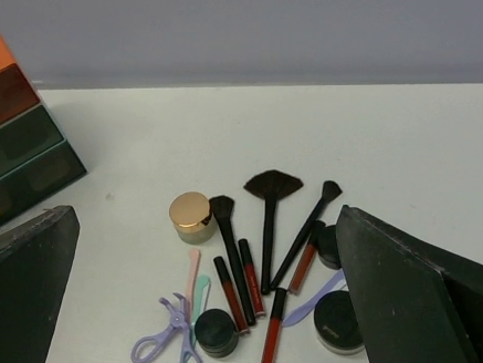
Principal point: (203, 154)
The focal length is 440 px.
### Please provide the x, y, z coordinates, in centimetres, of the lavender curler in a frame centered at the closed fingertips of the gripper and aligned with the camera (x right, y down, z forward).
(-3.2, 17.7, 37.7)

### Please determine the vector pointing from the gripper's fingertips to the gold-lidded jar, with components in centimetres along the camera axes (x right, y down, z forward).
(-1.6, 5.7, 42.3)

